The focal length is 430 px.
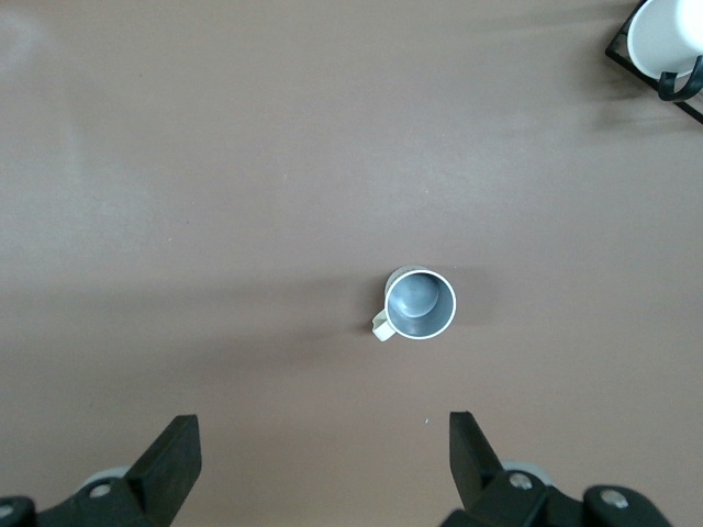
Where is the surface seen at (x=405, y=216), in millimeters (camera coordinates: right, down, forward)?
(71, -66, 584)

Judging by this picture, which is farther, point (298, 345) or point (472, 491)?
point (298, 345)

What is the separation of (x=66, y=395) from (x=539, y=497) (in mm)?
729

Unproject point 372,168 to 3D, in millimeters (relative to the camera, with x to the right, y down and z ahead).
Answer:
(25, -131, 578)

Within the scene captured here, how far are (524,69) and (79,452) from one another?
33.35 inches

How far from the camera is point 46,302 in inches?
24.23

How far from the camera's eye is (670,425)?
0.60 meters

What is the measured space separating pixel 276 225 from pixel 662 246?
20.92 inches

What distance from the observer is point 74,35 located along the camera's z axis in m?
0.57

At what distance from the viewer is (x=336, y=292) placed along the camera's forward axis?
60.0cm

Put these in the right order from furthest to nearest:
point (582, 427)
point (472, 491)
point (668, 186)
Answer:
1. point (582, 427)
2. point (668, 186)
3. point (472, 491)

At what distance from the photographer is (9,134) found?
0.59 meters

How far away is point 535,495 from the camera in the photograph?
9.9 centimetres

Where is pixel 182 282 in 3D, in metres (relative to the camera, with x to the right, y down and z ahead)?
(-0.245, 0.025, 0.605)

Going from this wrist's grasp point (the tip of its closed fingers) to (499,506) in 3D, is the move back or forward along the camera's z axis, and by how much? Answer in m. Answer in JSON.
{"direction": "back", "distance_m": 0.069}

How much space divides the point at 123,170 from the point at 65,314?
23.0 cm

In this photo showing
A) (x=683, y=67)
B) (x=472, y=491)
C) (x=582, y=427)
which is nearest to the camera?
(x=472, y=491)

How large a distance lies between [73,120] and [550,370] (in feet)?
2.48

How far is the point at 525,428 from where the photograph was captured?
2.011ft

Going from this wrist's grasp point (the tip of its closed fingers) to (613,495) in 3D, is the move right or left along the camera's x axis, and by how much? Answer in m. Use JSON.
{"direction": "right", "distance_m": 0.070}

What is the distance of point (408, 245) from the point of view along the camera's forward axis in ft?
1.93

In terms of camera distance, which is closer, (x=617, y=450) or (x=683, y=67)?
(x=683, y=67)

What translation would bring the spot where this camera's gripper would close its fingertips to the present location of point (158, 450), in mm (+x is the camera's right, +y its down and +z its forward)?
(-46, -5, -40)

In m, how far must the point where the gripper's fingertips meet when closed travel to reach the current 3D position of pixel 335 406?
0.48

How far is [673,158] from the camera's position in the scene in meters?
0.56

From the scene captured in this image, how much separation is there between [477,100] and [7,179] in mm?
662
